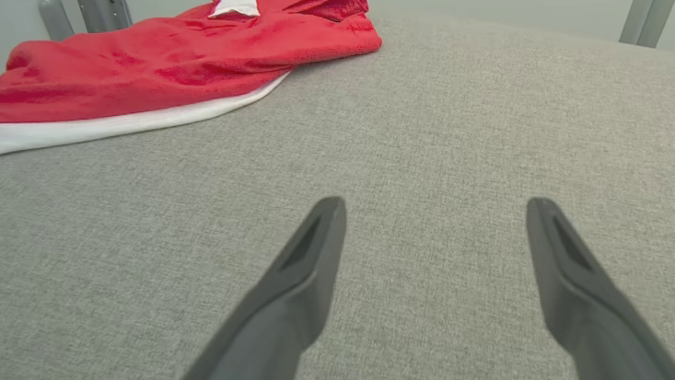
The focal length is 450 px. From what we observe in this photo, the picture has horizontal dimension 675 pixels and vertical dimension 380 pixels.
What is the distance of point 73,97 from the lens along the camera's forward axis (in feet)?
1.020

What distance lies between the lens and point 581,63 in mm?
363

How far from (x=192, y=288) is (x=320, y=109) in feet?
0.482

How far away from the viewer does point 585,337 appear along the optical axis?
0.069 meters

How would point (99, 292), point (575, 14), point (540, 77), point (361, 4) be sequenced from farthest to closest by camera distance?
point (575, 14), point (361, 4), point (540, 77), point (99, 292)

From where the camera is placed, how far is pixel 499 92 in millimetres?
320

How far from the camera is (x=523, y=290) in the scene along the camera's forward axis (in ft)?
0.645

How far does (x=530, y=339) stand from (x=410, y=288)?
0.188 ft

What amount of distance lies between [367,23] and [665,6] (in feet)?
1.935

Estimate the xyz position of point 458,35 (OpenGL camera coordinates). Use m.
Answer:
(0.116, 0.150, -0.417)

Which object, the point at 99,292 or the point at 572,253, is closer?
the point at 572,253

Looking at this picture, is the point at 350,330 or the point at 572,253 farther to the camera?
the point at 350,330

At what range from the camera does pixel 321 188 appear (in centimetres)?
25.3

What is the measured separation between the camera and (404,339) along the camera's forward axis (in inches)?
7.45

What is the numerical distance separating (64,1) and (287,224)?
0.914 metres

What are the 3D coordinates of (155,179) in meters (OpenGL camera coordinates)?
(-0.099, 0.006, -0.270)

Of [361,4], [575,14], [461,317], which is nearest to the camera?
[461,317]

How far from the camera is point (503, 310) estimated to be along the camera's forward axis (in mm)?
192

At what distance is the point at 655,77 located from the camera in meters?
0.341

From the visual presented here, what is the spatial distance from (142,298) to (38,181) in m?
0.115

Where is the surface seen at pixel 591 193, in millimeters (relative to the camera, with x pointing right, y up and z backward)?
(144, -2, -234)

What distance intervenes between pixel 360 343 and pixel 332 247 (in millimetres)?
110

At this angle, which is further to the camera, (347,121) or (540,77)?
(540,77)
